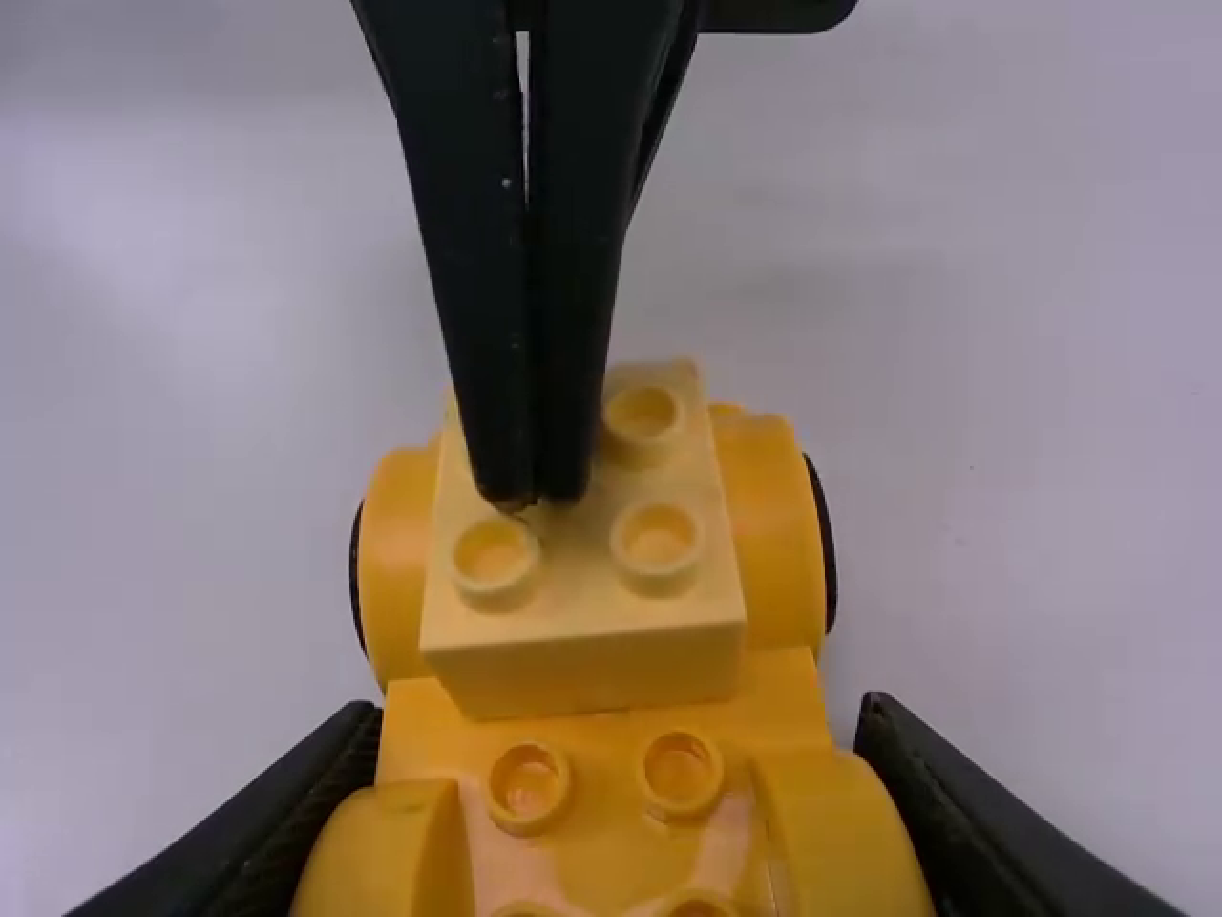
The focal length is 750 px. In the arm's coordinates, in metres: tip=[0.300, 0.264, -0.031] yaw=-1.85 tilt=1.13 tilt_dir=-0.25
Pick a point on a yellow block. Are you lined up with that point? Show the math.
Yellow block: pixel (600, 602)
Going straight down, the gripper lands at: (618, 742)
Offset right in the image ≈ 0.000 m
Offset up in the image ≈ 0.003 m
Image right, in the arm's axes = (cos(yaw), sin(yaw)) = (cos(-1.85), sin(-1.85)) = (-0.276, -0.961)
Image up, in the arm's axes = (-sin(yaw), cos(yaw)) = (0.961, -0.276)
Move = offset right × image right + offset up × image up = 0.000 × (-0.276, -0.961) + 0.003 × (0.961, -0.276) = (0.003, -0.001) m
Goal = tip + move = (0.300, 0.264) + (0.003, -0.001) = (0.303, 0.263) m
Length of the move = √(0.003² + (-0.001)²) = 0.003 m
Lined up (within 0.02 m)? 0.003 < 0.02, so yes
